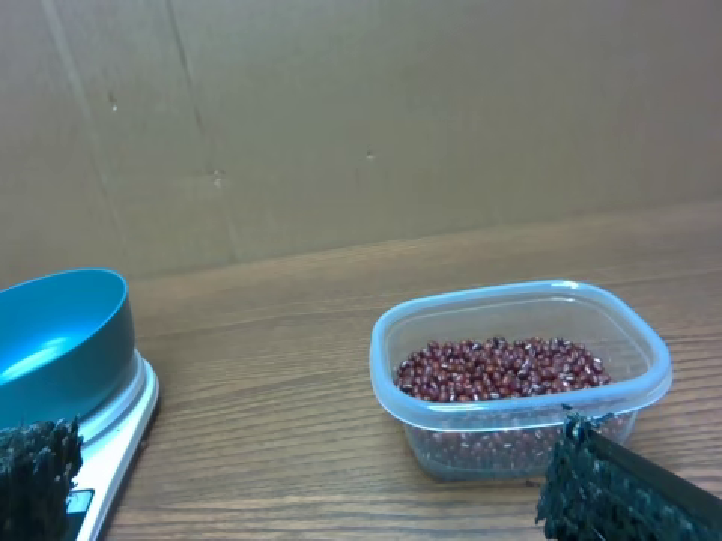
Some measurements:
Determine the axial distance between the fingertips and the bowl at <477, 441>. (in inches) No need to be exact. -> 5 inches
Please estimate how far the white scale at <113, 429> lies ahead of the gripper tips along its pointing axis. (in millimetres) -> 198 millimetres
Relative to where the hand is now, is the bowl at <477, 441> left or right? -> right
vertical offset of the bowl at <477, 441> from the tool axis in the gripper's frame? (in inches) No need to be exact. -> down: 5 inches
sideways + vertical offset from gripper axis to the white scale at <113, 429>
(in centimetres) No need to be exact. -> left: 15 centimetres; down: 18 centimetres
